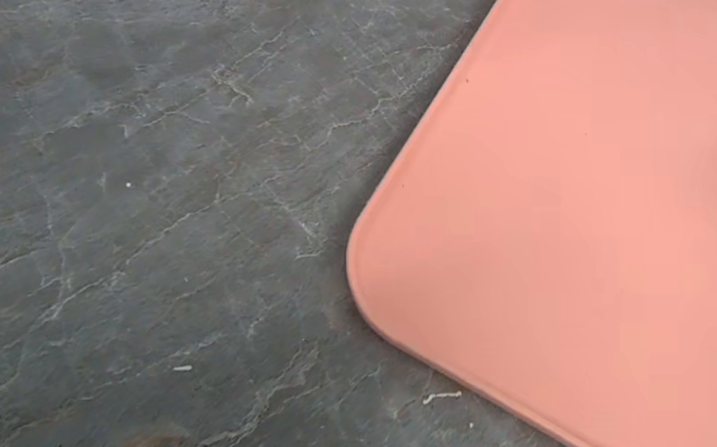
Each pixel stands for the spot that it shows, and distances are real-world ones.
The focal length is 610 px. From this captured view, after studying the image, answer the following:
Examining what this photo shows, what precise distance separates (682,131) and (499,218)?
12.9 centimetres

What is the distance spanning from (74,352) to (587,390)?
18.6cm

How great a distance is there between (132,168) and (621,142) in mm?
225

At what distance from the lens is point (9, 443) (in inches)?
8.69

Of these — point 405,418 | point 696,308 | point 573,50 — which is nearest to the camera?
point 405,418

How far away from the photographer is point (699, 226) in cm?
28.1

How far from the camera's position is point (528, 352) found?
0.801 feet

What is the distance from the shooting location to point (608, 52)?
324 millimetres

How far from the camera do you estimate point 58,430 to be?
0.22 m

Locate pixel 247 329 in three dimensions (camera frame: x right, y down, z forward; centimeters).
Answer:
(-3.7, 3.5, 24.1)

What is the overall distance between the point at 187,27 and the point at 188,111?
0.144 ft

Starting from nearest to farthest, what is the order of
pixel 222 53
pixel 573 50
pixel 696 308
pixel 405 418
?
1. pixel 405 418
2. pixel 696 308
3. pixel 222 53
4. pixel 573 50

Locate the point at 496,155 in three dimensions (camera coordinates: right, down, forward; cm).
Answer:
(6.7, -3.0, 28.4)

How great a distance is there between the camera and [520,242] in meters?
0.27

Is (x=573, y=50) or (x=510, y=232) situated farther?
(x=573, y=50)

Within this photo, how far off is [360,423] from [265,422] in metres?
0.03

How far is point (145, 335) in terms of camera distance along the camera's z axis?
238 millimetres

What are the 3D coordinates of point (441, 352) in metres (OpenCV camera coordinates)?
(0.035, 0.047, 0.241)

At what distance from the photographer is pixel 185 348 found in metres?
0.24

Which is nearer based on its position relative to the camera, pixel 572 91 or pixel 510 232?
pixel 510 232

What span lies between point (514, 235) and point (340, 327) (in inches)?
3.32

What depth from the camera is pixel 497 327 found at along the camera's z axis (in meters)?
0.25

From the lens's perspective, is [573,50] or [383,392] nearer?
[383,392]
